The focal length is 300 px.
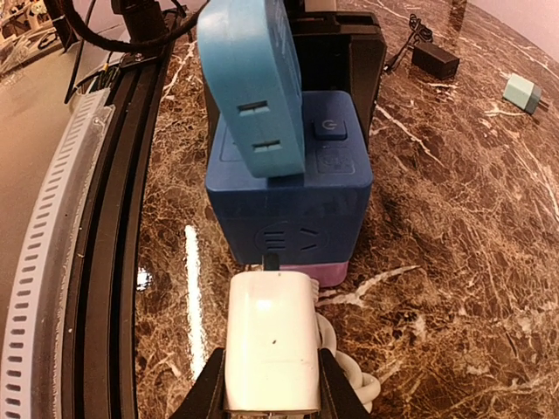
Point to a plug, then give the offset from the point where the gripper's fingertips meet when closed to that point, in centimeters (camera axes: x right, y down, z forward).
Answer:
[269, 337], offset (-0.1, -1.8, -1.7)

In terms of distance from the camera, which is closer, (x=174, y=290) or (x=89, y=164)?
(x=174, y=290)

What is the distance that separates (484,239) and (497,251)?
0.044ft

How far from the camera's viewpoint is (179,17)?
1.638ft

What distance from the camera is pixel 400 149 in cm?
22.9

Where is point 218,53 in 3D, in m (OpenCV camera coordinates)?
(-0.012, -0.036, 0.062)

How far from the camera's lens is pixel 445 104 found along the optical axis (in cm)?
26.3

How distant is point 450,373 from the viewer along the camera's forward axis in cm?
13.1

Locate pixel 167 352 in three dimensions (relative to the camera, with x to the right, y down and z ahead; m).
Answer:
(-0.061, 0.083, 0.154)

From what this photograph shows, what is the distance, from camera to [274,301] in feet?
0.274

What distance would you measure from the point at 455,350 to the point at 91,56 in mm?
655

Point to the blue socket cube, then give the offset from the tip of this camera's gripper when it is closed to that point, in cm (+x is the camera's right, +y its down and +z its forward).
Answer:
(293, 200), offset (0.7, -5.5, 0.8)

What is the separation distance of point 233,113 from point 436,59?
321mm

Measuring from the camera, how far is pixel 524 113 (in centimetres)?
25.2

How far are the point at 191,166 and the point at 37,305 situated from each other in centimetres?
17.0

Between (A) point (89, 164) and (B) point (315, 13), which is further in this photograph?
(A) point (89, 164)

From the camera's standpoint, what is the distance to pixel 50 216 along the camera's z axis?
22.1 cm

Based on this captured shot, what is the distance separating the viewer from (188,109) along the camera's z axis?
0.939ft

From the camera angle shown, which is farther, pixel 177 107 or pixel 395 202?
pixel 177 107
